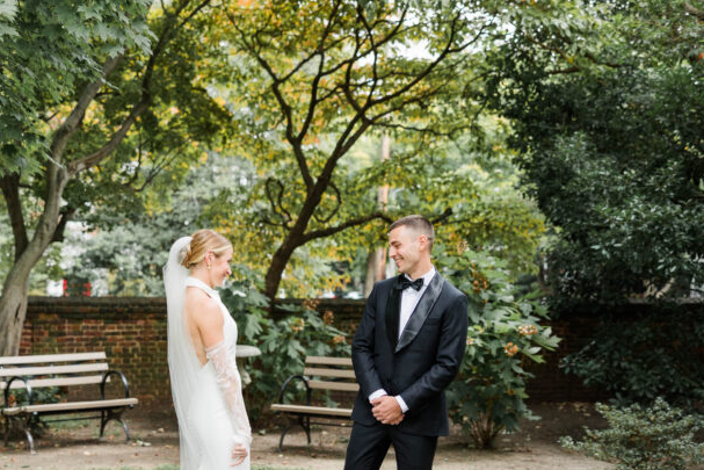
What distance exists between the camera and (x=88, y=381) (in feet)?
37.6

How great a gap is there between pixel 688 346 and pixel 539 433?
2.14 m

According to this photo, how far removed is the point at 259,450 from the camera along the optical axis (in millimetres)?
10192

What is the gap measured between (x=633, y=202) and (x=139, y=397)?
7.95 meters

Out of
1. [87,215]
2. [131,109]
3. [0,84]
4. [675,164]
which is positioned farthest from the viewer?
[87,215]

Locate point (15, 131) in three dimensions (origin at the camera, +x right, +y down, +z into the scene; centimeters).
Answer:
(-254, -78, 682)

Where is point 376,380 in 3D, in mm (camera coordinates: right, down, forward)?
(132, 800, 5070)

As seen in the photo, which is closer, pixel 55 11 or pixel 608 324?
pixel 55 11

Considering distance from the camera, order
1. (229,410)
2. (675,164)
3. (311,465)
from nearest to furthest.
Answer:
(229,410), (311,465), (675,164)

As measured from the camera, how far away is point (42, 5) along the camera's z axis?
21.9 ft

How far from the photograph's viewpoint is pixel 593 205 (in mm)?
11350

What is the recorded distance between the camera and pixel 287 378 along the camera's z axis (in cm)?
1153

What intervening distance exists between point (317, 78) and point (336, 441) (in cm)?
566

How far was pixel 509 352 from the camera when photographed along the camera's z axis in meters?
10.1

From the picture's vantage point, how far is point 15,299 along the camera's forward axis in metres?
12.9

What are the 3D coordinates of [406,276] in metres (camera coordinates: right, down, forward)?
(0.30, 0.23, 5.17)

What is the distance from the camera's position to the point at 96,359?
460 inches

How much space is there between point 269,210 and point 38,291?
17594 millimetres

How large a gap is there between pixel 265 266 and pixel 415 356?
42.2 feet

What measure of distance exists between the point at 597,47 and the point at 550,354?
5.37 meters

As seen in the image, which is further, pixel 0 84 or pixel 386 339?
pixel 0 84

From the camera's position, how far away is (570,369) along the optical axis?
12.0 m

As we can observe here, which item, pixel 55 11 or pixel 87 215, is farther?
pixel 87 215
